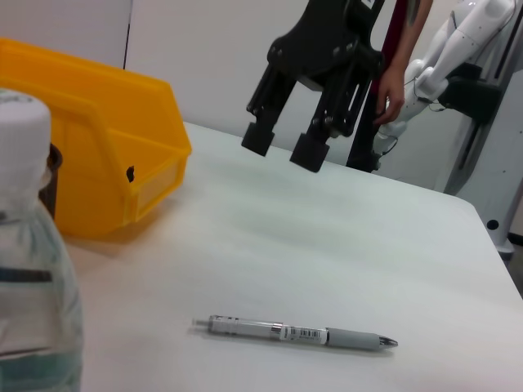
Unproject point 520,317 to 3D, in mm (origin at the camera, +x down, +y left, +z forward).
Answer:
(109, -241, 459)

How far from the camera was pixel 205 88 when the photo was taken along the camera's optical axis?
82.0cm

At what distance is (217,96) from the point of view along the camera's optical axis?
821 millimetres

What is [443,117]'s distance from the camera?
2044mm

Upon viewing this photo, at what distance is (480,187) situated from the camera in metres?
1.960

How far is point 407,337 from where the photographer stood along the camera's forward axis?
1.275 ft

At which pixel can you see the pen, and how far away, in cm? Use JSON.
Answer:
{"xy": [298, 332], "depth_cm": 34.9}

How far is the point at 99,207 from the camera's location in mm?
394

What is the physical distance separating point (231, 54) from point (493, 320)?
54.6 centimetres

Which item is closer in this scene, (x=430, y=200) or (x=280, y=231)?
(x=280, y=231)

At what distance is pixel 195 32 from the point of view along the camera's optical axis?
2.597 ft

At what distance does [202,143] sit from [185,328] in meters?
0.434

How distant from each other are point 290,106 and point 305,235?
0.342 metres

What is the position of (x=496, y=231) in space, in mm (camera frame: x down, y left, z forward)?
(134, -962, 2012)

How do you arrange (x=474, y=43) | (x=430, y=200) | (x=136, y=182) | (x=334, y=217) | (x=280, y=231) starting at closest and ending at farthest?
(x=136, y=182) → (x=280, y=231) → (x=334, y=217) → (x=430, y=200) → (x=474, y=43)

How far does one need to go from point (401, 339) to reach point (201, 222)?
0.216 meters

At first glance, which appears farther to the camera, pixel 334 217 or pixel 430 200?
pixel 430 200

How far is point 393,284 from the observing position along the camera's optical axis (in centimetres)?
46.3
